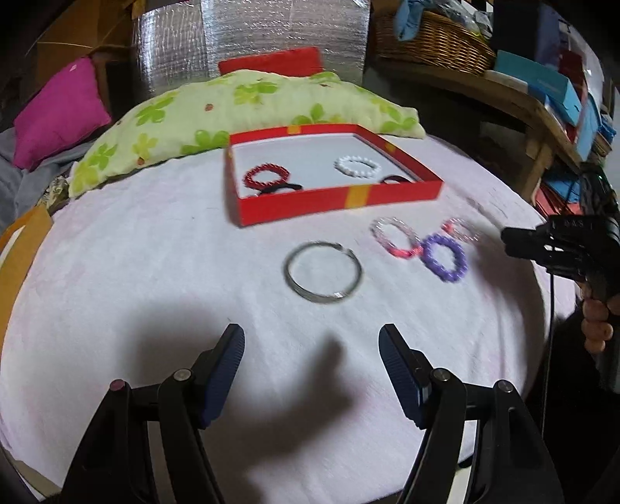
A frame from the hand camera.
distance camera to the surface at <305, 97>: 412 millimeters
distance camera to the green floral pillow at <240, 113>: 388 millimeters
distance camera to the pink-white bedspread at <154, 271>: 194 millimeters
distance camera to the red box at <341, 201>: 250 millimeters
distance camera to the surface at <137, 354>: 139 millimeters
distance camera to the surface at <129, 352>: 139 millimeters
